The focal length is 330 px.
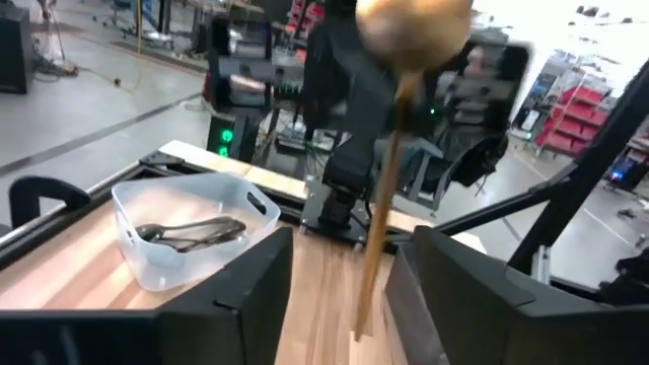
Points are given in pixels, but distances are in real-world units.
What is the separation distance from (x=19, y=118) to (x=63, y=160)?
697mm

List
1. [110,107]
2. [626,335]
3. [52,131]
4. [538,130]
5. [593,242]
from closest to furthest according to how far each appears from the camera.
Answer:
[626,335] → [52,131] → [110,107] → [593,242] → [538,130]

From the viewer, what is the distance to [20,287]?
0.35m

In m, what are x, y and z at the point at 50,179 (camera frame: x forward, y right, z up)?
(0.446, -0.380, 0.007)

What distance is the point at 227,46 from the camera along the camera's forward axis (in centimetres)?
18.8

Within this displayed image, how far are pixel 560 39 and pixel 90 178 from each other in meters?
5.59

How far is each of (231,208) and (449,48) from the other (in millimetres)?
503

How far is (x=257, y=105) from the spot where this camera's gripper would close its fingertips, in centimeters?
12.5

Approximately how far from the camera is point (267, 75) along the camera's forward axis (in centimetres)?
19.2

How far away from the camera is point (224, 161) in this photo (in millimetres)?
743

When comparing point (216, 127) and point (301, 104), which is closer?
point (301, 104)

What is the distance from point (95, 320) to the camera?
3.4 cm

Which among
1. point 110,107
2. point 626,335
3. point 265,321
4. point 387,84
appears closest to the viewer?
point 626,335

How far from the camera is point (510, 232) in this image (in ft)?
9.56

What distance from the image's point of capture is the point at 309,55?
0.574ft

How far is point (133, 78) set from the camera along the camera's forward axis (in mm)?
3774

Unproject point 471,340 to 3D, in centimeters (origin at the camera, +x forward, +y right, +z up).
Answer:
(7.3, 3.2, -3.5)

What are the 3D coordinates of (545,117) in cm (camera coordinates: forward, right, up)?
(486.6, 326.8, 101.7)

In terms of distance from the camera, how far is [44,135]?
7.377 feet

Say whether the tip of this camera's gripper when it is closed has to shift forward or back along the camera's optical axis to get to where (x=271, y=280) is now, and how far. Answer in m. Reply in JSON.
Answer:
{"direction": "back", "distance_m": 0.033}

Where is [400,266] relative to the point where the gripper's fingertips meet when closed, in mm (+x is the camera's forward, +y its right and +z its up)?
(389, 101, -104)

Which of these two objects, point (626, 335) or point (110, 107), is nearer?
point (626, 335)

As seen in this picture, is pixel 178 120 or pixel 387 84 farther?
pixel 178 120

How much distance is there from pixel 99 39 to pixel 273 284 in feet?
19.74

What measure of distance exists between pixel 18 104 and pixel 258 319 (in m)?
3.45

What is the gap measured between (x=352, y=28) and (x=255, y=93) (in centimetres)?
6.9

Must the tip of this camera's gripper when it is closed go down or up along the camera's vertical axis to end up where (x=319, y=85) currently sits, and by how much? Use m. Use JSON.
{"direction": "up", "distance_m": 0.073}
